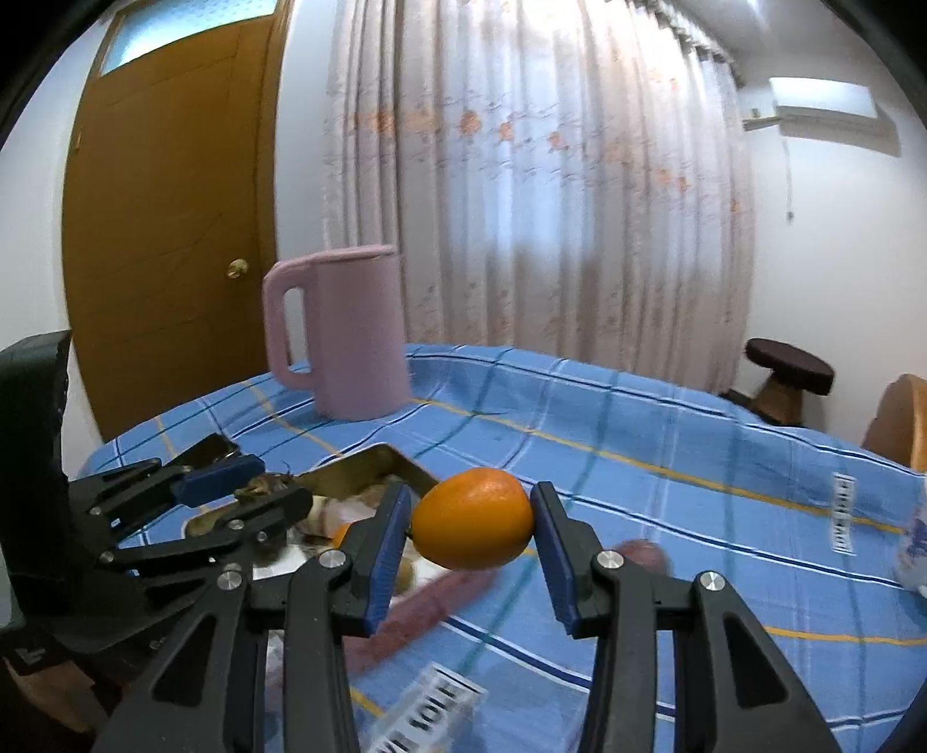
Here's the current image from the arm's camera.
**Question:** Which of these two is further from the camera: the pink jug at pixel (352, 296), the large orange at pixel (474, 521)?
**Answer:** the pink jug

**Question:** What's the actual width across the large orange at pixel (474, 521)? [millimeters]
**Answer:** ~38 millimetres

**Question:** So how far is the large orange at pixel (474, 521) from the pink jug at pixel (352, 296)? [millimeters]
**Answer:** ~356 millimetres

